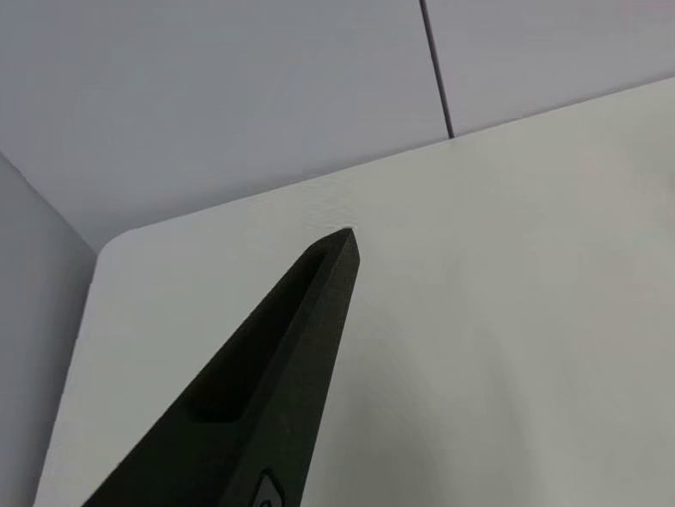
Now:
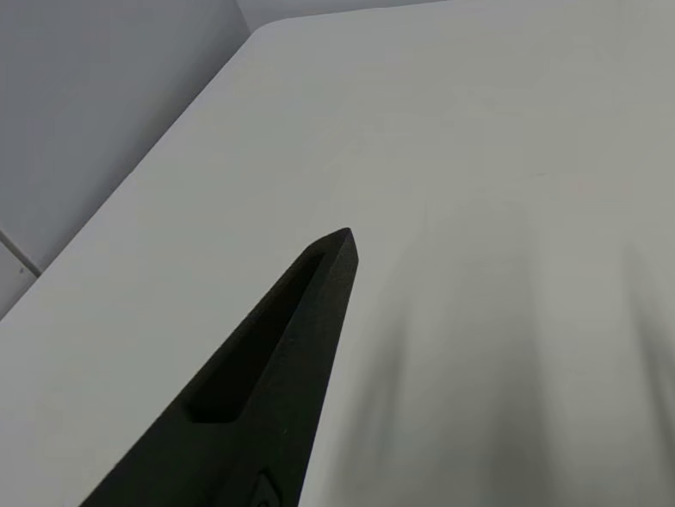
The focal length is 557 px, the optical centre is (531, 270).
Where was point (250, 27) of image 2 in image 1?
[95, 247]
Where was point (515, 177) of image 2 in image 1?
[418, 435]
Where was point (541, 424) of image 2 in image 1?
out of view
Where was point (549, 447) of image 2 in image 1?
out of view
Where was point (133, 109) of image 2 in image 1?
[16, 432]
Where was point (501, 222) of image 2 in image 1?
[419, 493]
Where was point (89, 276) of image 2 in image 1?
out of view
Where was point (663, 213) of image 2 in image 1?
[542, 454]
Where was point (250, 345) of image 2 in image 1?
on the gripper
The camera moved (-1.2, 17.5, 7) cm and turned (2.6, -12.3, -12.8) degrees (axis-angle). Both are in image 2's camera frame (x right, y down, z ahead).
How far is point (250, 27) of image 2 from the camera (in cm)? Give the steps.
Match in image 1: (95, 247)
Lens distortion: small
Corrected for the turn = (95, 247) rotated by (-2.6, 12.3, 12.8) degrees = (273, 202)
Parallax in y = 202 − 27 = 175 px
Pixels from centre = 202 − 270 = -68 px
Depth = (focal length × move down − pixels from centre × move ahead) ÷ parallax = (557 × 17.5 − (-68) × 7) ÷ 175 = (9747.5 − (-476)) ÷ 175 = 10223.5 ÷ 175 = 58.4 cm
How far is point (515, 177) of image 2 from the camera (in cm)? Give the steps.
Match in image 1: (418, 435)
Lens distortion: small
Corrected for the turn = (418, 435) rotated by (-2.6, 12.3, 12.8) degrees = (502, 442)
Parallax in y = 442 − 177 = 265 px
Pixels from centre = 442 − 270 = 172 px
Depth = (focal length × move down − pixels from centre × move ahead) ÷ parallax = (557 × 17.5 − 172 × 7) ÷ 265 = (9747.5 − 1204) ÷ 265 = 8543.5 ÷ 265 = 32.2 cm
